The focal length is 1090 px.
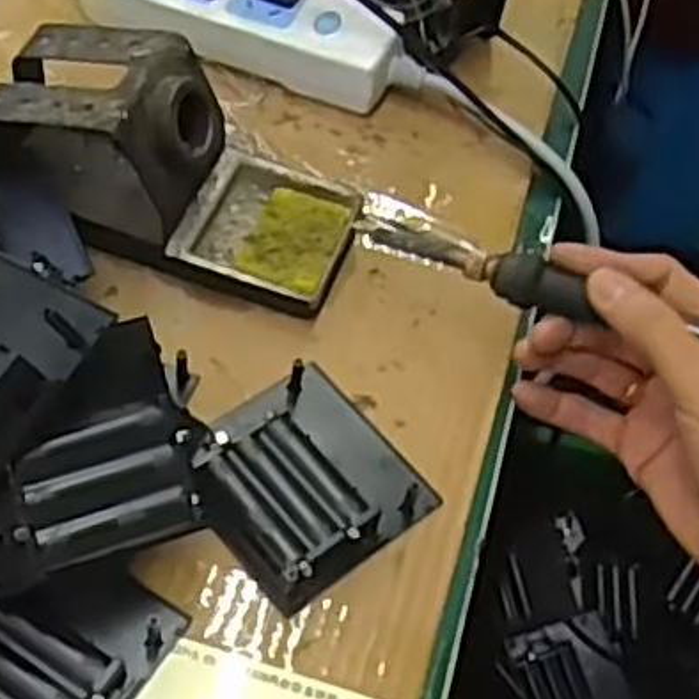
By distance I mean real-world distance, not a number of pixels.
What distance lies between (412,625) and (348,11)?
12.17 inches

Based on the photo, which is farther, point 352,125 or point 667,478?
point 352,125

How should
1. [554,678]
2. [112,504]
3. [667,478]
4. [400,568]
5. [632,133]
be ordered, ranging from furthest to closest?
[632,133] → [554,678] → [667,478] → [400,568] → [112,504]

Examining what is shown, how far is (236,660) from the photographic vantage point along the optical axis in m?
0.380

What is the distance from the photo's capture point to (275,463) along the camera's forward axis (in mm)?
410

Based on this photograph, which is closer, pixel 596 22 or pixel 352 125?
pixel 352 125

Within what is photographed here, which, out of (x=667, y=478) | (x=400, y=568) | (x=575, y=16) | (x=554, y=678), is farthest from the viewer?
(x=554, y=678)

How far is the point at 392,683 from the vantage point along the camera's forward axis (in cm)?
38.2

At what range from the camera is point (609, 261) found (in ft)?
1.442

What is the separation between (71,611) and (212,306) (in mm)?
147

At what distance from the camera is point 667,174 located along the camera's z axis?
1129 millimetres

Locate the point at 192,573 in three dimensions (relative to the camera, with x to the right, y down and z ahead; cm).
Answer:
(-5.7, 8.2, 39.7)

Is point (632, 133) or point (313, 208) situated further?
point (632, 133)

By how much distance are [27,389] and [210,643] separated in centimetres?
11.3

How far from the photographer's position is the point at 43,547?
34.4 cm

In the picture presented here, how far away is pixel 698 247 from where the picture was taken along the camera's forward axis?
1.163 meters

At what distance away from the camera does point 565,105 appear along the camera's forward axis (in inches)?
22.30

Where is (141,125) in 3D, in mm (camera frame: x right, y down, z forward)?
(-83, -90, 434)

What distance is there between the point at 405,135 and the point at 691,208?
683 millimetres

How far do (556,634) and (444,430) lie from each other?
0.467m

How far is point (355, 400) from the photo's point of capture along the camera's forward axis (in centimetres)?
44.8

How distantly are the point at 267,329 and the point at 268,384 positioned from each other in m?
0.030

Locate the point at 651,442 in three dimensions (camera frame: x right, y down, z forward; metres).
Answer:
(0.127, 0.039, 0.462)
